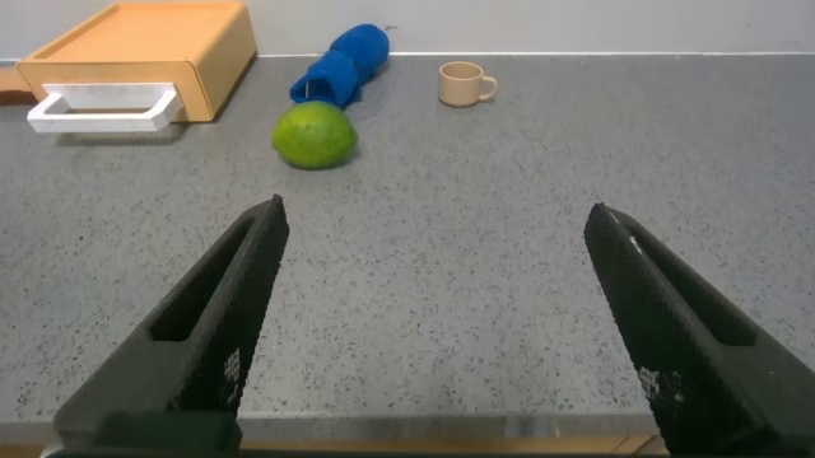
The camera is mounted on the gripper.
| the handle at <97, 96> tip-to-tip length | 15.4 centimetres |
